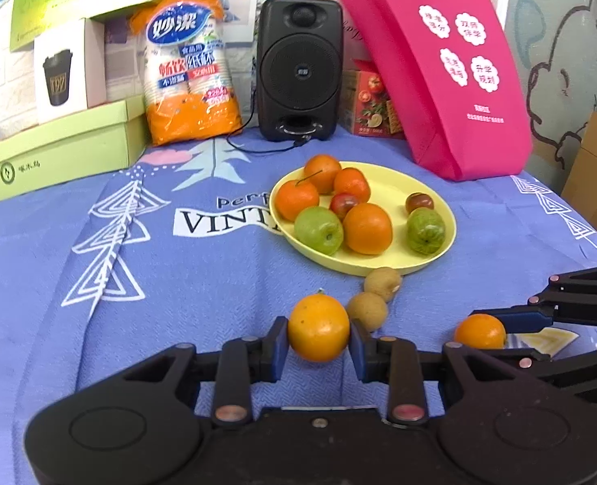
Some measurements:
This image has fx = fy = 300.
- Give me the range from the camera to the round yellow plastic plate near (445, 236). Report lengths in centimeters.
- That's 25.4 cm.
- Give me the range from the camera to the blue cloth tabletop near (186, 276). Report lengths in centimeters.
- That's 23.2 cm.
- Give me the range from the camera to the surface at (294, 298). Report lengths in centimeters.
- That's 22.1 cm.
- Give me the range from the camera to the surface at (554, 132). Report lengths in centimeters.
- That's 73.5 cm.
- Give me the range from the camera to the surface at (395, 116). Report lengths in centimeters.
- That's 48.3 cm.
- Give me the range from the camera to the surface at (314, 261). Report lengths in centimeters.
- That's 25.3 cm.
